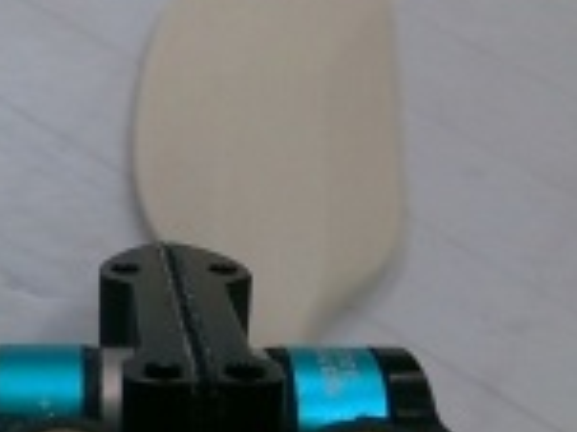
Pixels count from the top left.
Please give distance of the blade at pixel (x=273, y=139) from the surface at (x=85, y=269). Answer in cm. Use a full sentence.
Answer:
From the blade at pixel (x=273, y=139) to the surface at (x=85, y=269) it is 3.9 centimeters.
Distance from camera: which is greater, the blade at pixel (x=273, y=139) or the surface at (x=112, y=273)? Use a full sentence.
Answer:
Between the blade at pixel (x=273, y=139) and the surface at (x=112, y=273), the greater distance from the camera belongs to the blade at pixel (x=273, y=139).
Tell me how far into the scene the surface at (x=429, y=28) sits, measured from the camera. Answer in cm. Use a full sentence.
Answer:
The photo places the surface at (x=429, y=28) at a depth of 16.0 centimeters.
